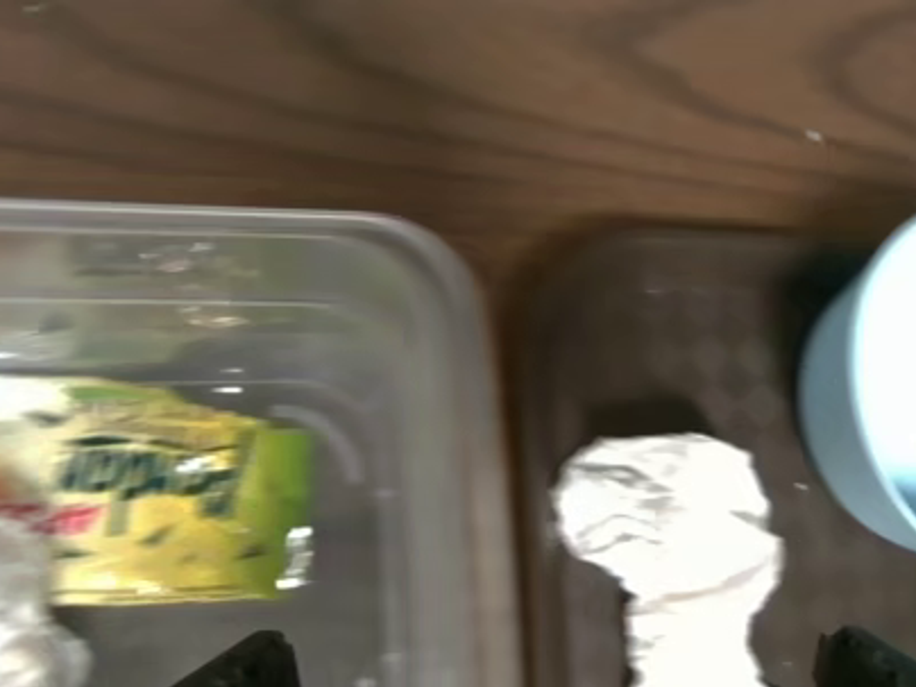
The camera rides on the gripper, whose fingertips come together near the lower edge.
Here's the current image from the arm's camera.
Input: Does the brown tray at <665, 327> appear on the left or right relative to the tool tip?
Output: right
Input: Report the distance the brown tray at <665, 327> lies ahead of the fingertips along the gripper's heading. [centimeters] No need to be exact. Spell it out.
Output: seventeen centimetres
